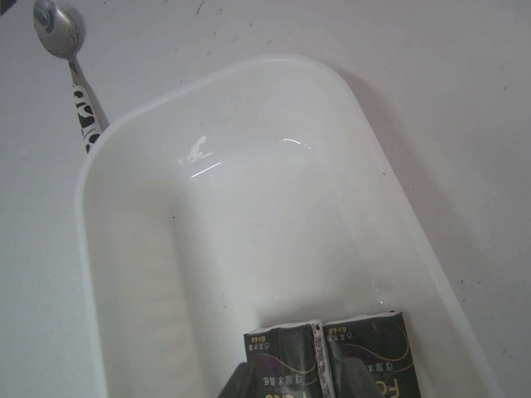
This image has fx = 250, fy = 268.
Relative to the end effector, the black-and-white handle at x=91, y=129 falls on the left.
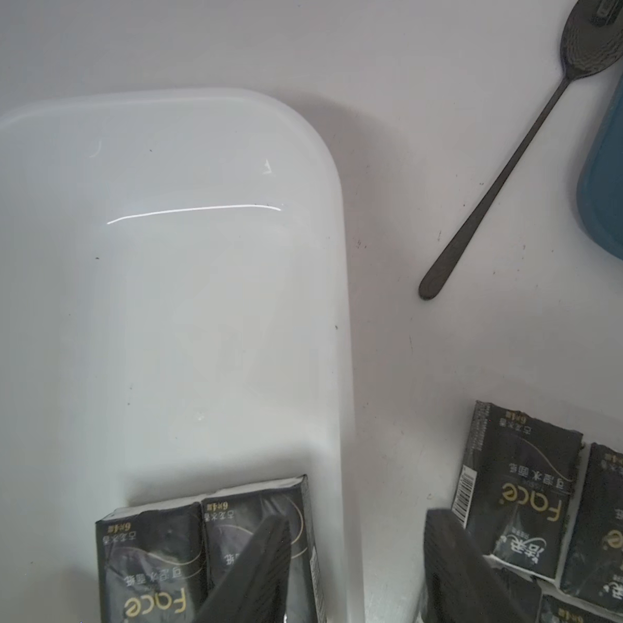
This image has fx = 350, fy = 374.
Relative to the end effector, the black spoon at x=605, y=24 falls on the right.
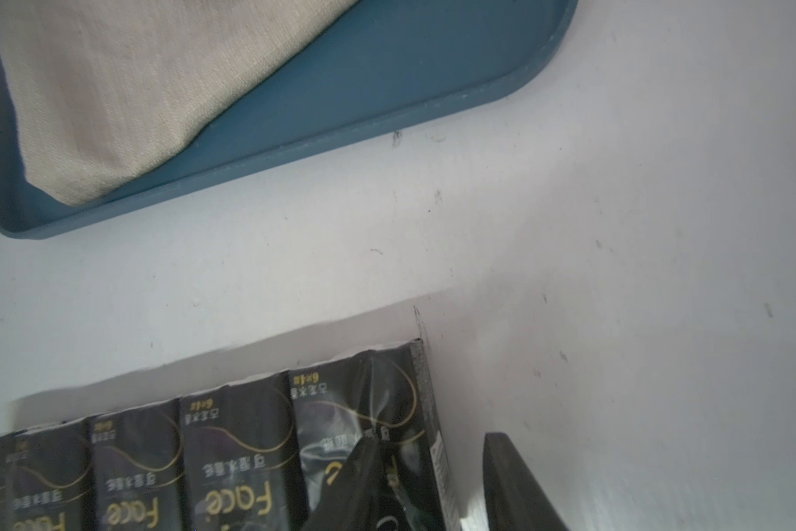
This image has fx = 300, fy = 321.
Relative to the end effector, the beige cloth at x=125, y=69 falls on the left.
